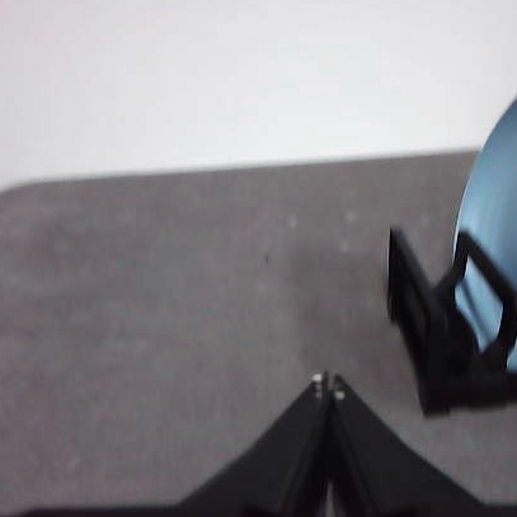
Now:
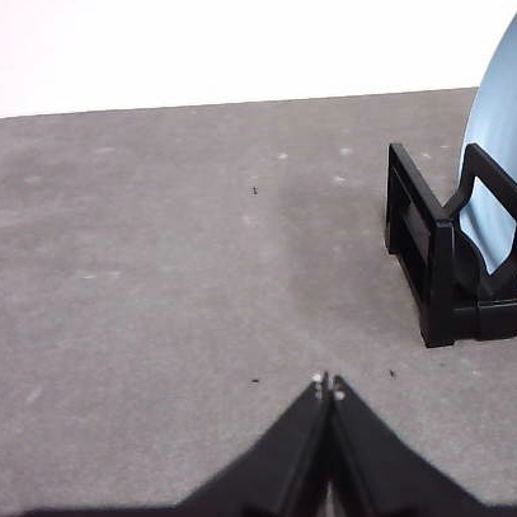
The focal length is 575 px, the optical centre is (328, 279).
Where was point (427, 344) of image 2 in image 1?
[425, 413]
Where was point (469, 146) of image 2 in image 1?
[461, 232]
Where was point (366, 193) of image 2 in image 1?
[370, 261]
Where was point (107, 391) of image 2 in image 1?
[139, 460]
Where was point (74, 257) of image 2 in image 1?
[104, 326]
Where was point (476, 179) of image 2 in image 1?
[469, 260]
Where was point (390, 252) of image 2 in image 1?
[392, 322]
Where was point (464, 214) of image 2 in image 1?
[459, 287]
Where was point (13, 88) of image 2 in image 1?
[41, 155]
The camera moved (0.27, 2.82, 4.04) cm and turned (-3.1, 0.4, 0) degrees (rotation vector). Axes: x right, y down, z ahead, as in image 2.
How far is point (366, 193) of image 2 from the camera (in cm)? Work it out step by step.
Match in image 1: (370, 261)
Lens distortion: small
Corrected for the turn = (370, 261) rotated by (3.1, -0.4, 0) degrees = (366, 230)
Parallax in y = 230 - 193 = 37 px
Pixels from centre = 230 - 279 = -49 px
Depth = (focal length * move down - pixels from centre * move ahead) / parallax = (575 * 2.82 - (-49) * 4.04) / 37 = (1621.5 - (-197.96)) / 37 = 1819.46 / 37 = 49.2 cm
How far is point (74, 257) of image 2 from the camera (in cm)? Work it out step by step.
Match in image 1: (104, 326)
Lens distortion: small
Corrected for the turn = (104, 326) rotated by (3.1, -0.4, 0) degrees = (100, 295)
Parallax in y = 295 - 257 = 38 px
Pixels from centre = 295 - 279 = 16 px
Depth = (focal length * move down - pixels from centre * move ahead) / parallax = (575 * 2.82 - 16 * 4.04) / 38 = (1621.5 - 64.64) / 38 = 1556.86 / 38 = 41.0 cm
